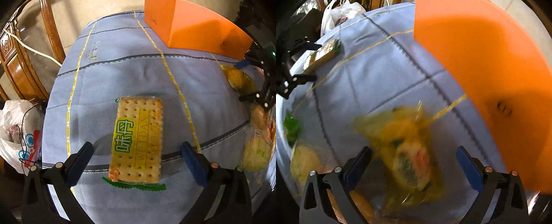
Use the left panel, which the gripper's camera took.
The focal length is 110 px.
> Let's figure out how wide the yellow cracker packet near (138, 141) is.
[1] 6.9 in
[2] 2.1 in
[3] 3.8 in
2
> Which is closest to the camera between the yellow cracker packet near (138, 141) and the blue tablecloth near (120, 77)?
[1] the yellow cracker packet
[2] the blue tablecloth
1
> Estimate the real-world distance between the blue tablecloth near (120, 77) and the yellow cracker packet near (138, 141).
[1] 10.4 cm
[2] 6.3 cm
1
